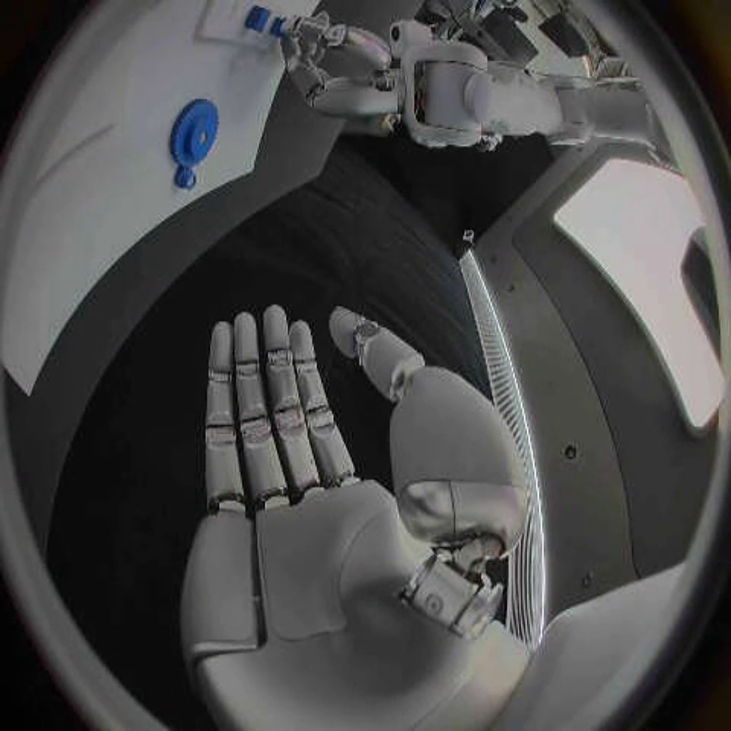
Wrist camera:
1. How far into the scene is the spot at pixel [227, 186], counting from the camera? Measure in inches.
9.6
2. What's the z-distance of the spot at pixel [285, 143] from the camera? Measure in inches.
12.7
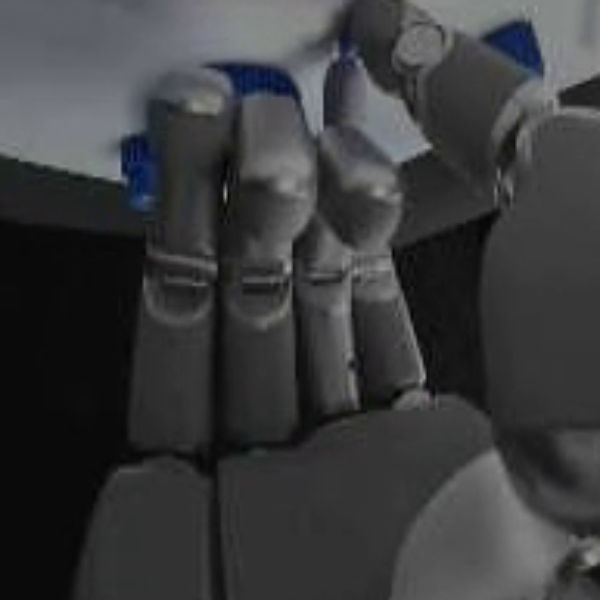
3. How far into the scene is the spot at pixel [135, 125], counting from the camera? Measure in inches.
6.5
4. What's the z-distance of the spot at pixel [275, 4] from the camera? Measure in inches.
4.5
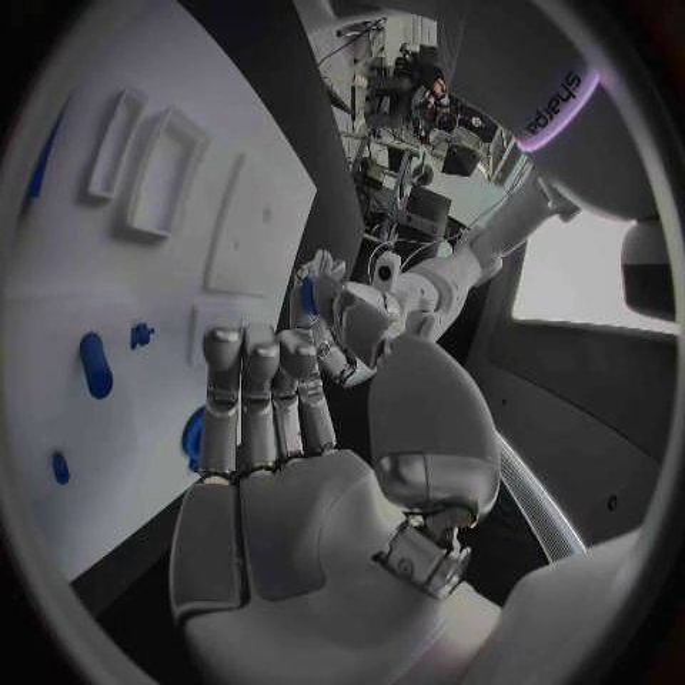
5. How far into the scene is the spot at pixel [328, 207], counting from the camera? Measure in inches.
13.9
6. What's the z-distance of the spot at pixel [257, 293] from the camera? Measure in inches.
9.5
